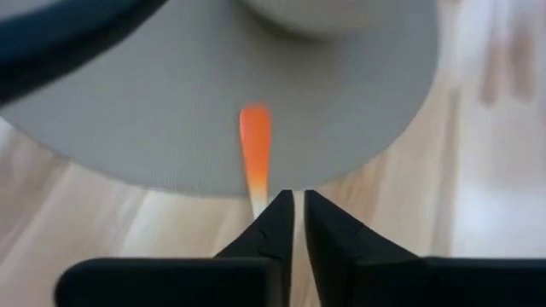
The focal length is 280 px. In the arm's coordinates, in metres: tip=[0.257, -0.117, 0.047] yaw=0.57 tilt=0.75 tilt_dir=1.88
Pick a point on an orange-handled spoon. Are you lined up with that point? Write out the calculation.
Orange-handled spoon: at (254, 120)
Going straight down, the gripper lands at: (268, 224)
Offset right in the picture ≈ -0.012 m
Offset up in the picture ≈ 0.063 m
Picture right, in the arm's axes = (cos(yaw), sin(yaw)) = (cos(0.57), sin(0.57)) = (0.842, 0.540)
Picture up, in the arm's axes = (-sin(yaw), cos(yaw)) = (-0.540, 0.842)
Move = offset right × picture right + offset up × picture up = -0.012 × (0.842, 0.540) + 0.063 × (-0.540, 0.842) = (-0.044, 0.047) m
Target = tip + move = (0.257, -0.117) + (-0.044, 0.047) = (0.213, -0.070) m
Length of the move = √((-0.044)² + 0.047²) = 0.064 m
Lined up (within 0.02 m)? 0.064 ≥ 0.02, so no
